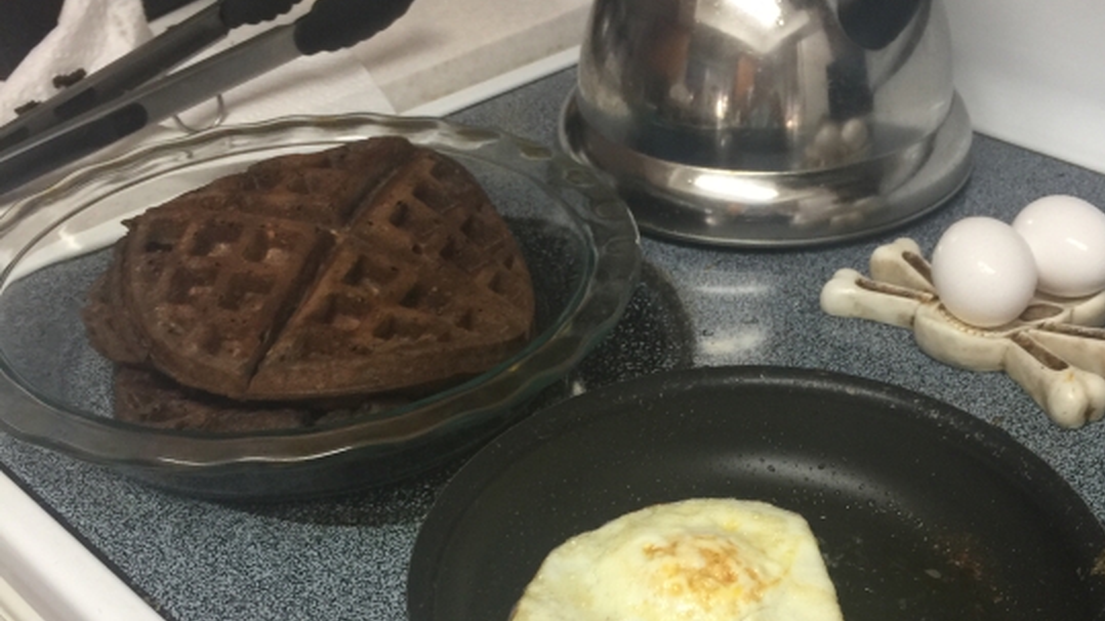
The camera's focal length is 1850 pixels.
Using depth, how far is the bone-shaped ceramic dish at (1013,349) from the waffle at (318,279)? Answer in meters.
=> About 0.286 m apart.
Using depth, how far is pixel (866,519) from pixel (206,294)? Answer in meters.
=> About 0.272 m apart.
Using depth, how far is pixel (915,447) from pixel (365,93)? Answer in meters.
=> About 0.411 m apart.
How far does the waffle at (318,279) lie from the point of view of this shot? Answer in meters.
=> The waffle at (318,279) sits about 0.738 m away.
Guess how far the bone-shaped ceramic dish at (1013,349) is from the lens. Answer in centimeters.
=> Close to 76.3 cm.
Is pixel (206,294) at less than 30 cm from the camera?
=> No.
